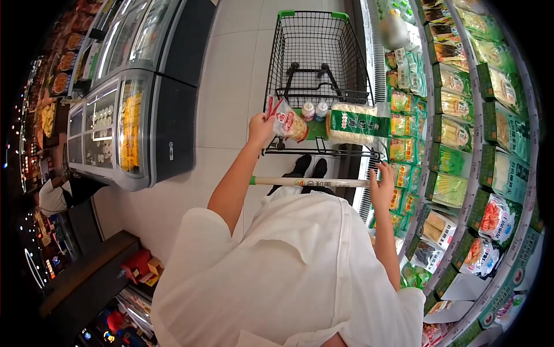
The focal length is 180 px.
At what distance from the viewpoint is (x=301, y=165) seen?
60.35 inches

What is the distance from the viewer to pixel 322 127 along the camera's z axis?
0.77 metres

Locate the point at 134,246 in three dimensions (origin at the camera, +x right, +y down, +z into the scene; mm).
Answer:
(-2431, 1103, 2134)

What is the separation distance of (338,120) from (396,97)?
603mm

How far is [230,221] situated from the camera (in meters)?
0.43

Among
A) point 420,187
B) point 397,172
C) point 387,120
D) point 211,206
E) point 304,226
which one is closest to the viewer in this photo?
point 304,226

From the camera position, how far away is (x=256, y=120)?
578 mm

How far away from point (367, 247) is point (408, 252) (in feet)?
2.11

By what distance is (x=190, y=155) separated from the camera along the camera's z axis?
1.69 m

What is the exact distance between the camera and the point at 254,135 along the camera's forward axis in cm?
54.9

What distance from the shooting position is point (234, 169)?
1.564 ft

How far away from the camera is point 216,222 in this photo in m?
0.32

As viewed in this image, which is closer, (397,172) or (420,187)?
(420,187)

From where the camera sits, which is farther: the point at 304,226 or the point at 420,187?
the point at 420,187

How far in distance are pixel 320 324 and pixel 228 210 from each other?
0.34m

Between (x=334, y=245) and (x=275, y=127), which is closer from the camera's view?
(x=334, y=245)

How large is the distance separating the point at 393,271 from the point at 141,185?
1.48 m

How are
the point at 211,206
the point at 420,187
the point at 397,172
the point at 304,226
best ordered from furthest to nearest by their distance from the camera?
the point at 397,172 → the point at 420,187 → the point at 211,206 → the point at 304,226

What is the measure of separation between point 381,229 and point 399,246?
26.54 inches

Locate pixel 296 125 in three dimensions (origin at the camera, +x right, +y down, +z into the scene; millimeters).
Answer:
(74, -226, 696)

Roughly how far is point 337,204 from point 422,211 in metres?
0.59

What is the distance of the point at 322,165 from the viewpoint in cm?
149.4

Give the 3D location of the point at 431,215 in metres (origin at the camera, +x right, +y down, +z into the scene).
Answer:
(0.694, 0.154, 0.575)
